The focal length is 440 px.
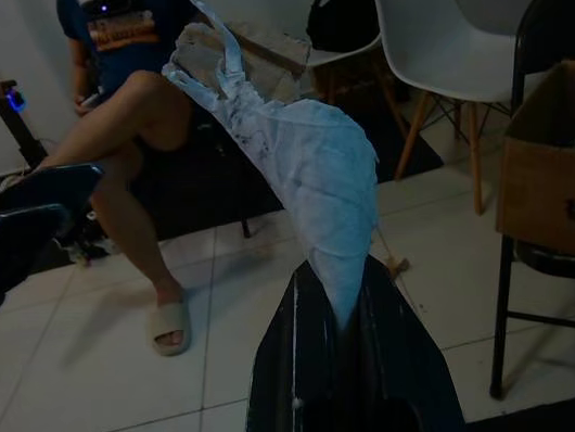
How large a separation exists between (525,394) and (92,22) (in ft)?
4.779

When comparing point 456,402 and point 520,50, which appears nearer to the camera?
point 456,402

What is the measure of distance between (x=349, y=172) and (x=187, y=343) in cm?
120.0

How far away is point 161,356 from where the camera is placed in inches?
47.76

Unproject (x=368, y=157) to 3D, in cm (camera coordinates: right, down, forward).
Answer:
(1.7, -1.2, 9.1)

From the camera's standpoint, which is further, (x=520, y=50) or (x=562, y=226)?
(x=520, y=50)

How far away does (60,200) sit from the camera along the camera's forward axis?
0.187 m

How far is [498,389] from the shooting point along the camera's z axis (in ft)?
2.799

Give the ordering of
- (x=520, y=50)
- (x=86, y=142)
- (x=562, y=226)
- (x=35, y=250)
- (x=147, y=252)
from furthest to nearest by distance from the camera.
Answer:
(x=147, y=252) > (x=86, y=142) > (x=520, y=50) > (x=562, y=226) > (x=35, y=250)

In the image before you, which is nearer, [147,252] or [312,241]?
[312,241]

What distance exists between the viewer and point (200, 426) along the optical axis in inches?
39.72

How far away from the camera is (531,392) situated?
33.23 inches

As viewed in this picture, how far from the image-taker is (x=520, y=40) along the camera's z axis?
2.593 feet

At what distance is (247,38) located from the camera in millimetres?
135

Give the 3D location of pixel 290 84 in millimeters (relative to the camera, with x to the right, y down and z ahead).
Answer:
(1, -39, 127)

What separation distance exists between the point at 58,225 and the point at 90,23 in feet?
4.417

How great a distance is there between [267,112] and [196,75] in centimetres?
4.2

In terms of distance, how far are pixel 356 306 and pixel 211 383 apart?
1.099 metres

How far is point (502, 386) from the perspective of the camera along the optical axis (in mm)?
868

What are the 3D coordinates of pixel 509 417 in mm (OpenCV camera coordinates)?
(414, 375, 819)

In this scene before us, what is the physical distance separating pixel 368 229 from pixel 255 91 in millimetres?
57

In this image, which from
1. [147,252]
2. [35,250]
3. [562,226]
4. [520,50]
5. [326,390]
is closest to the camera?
[326,390]

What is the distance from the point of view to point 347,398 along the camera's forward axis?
7.6 centimetres
